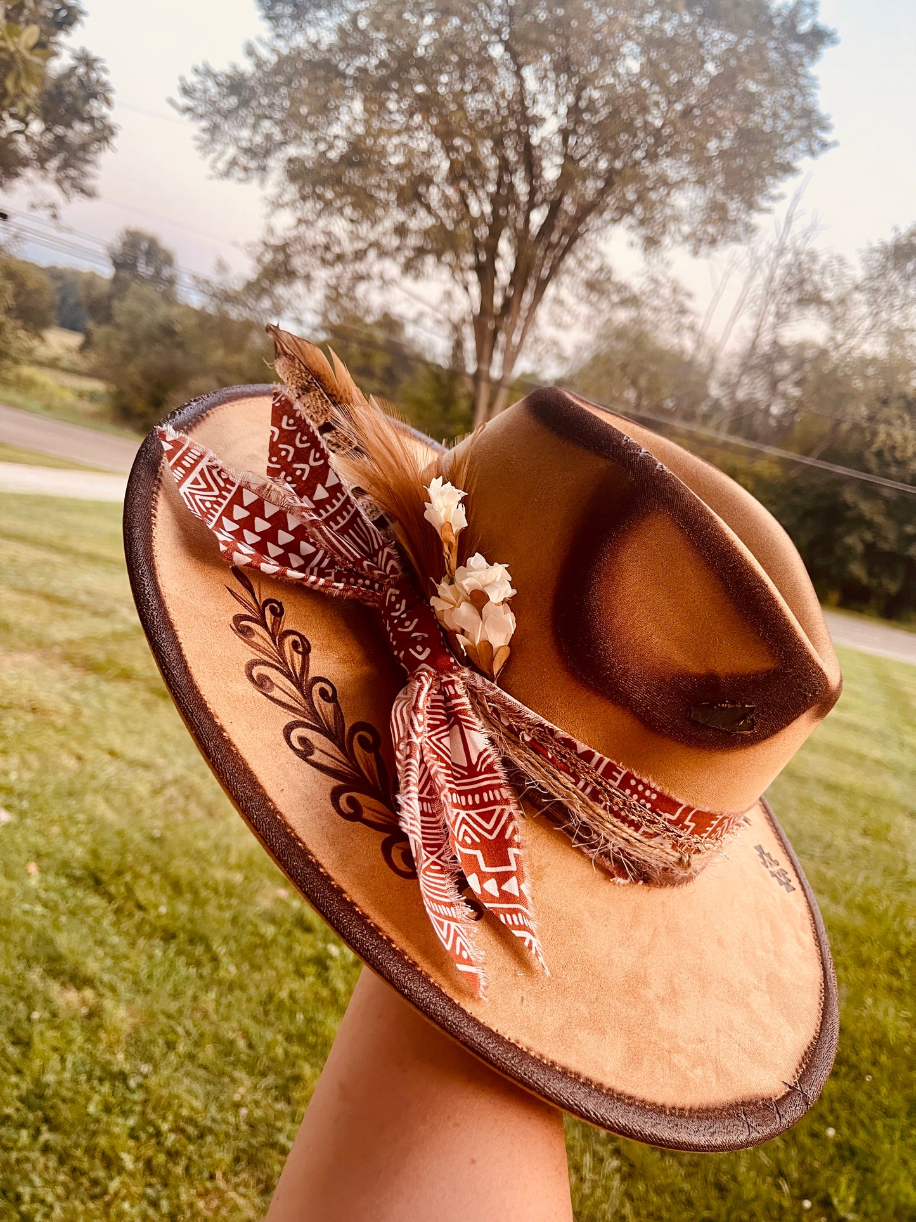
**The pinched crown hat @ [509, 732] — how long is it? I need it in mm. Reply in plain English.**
Measured along its longest side, the pinched crown hat @ [509, 732] is about 360 mm.

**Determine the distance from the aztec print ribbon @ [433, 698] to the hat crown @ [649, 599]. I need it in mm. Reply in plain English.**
Measured in 3D, the distance from the aztec print ribbon @ [433, 698] to the hat crown @ [649, 599] is 92 mm.

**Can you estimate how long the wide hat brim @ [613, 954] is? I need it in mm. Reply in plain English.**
In real life, the wide hat brim @ [613, 954] is about 344 mm long.

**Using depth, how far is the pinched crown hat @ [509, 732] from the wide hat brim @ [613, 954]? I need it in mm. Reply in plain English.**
The pinched crown hat @ [509, 732] and the wide hat brim @ [613, 954] sit about 99 mm from each other.

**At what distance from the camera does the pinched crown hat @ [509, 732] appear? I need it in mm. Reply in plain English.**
The estimated depth of the pinched crown hat @ [509, 732] from the camera is 349 mm.

